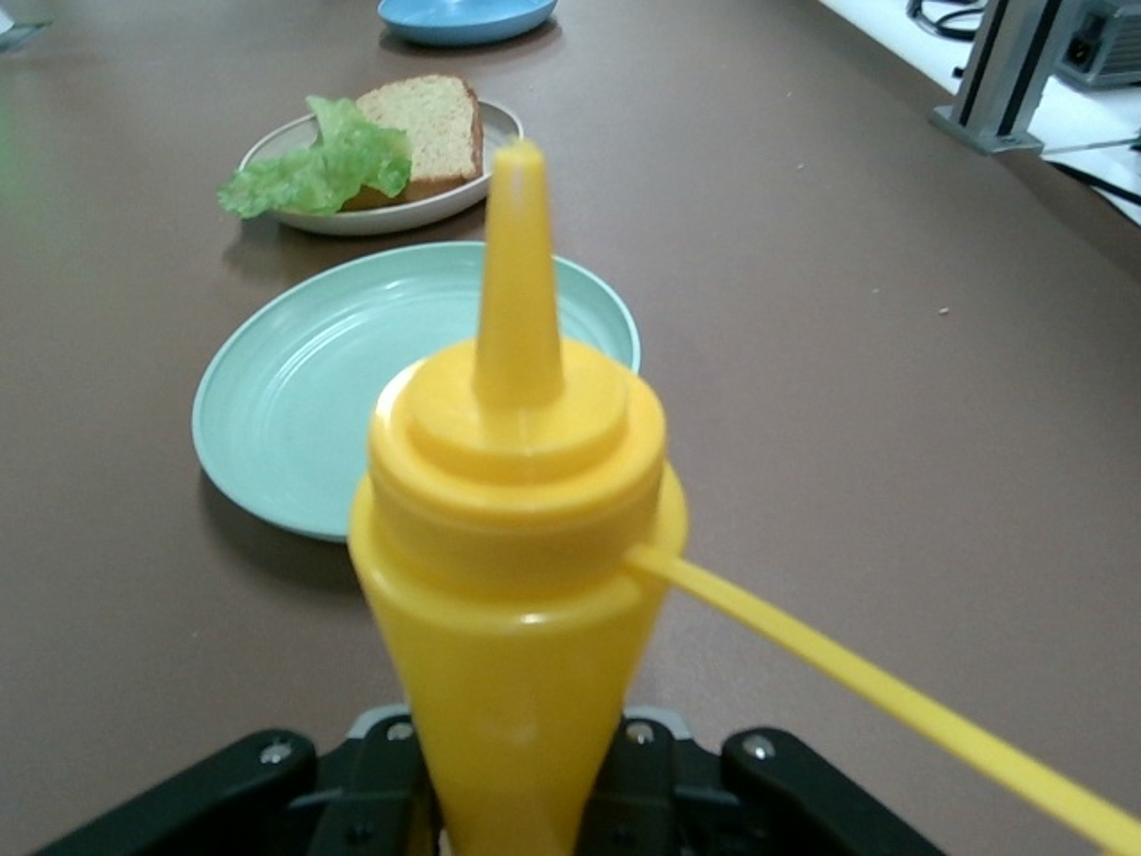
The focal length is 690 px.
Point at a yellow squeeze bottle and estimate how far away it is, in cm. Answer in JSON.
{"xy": [517, 480], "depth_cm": 7.8}
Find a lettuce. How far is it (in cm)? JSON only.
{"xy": [353, 156], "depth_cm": 41.8}
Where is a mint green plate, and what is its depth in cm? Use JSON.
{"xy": [287, 393], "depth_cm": 32.8}
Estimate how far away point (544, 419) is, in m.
0.080
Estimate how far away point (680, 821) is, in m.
0.104
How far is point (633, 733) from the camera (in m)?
0.117
